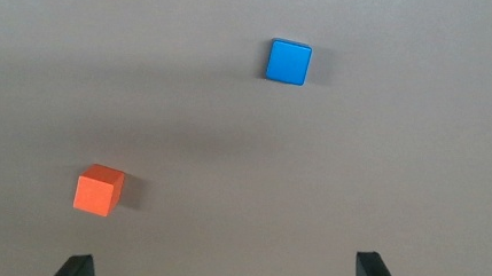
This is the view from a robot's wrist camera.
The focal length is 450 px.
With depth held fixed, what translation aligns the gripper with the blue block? Right by 6 cm, then up by 6 cm
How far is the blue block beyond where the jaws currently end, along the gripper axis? 40 cm
